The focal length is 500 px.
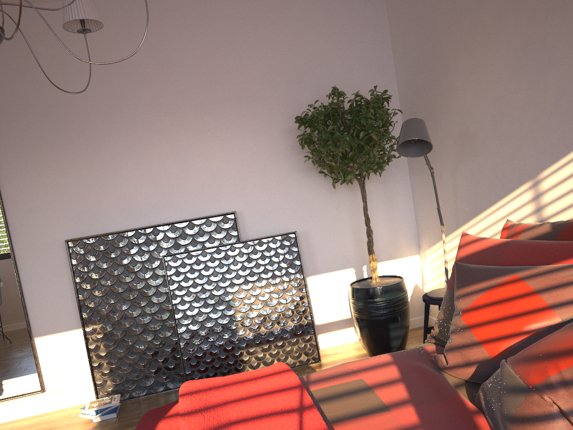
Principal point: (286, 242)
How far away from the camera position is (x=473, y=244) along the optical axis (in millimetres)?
2408

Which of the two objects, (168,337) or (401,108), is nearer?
(168,337)

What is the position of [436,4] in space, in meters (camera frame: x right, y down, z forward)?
(1.00, -1.59, 3.31)

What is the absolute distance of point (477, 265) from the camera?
2.17 m

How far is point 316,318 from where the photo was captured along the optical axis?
407cm

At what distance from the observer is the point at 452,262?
3.71 m

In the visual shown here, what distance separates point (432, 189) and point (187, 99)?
1.99 m

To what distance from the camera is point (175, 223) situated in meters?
3.70

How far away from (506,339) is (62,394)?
3.22 m

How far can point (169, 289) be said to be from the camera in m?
3.63

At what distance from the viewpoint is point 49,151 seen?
3.58 metres

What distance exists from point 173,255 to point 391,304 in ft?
5.35

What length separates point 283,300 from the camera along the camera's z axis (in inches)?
149

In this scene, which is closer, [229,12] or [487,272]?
[487,272]

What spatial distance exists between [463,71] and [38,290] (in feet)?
10.9

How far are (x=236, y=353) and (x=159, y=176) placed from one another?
4.76 ft

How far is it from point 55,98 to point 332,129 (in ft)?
6.58

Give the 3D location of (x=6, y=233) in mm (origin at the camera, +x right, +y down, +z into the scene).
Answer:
(-1994, -61, 3535)

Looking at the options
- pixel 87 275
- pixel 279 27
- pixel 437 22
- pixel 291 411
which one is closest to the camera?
pixel 291 411

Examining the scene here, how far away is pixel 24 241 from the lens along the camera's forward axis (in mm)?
3588

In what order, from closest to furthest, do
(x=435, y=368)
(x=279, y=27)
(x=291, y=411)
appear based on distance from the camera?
(x=291, y=411) < (x=435, y=368) < (x=279, y=27)

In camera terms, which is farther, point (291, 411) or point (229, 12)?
point (229, 12)

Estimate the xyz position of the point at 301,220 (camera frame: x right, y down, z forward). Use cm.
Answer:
(12, -18, 399)
